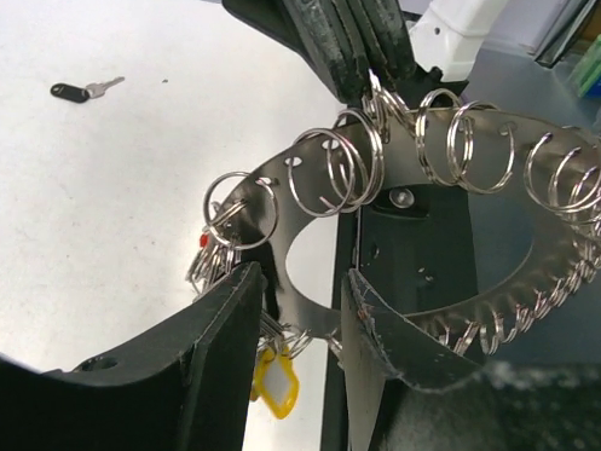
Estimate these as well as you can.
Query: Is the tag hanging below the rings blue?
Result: No, it's yellow.
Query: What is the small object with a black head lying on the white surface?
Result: It is a key.
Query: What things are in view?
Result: A white table, a key with a black head, a curved metal piece hung with many metal rings, a yellow tag, and black gripper parts are in view.
Query: What's the distance from my viewpoint to the surface at column 68, row 213? Answer in cm.
Result: Roughly 50.3 cm from the viewpoint.
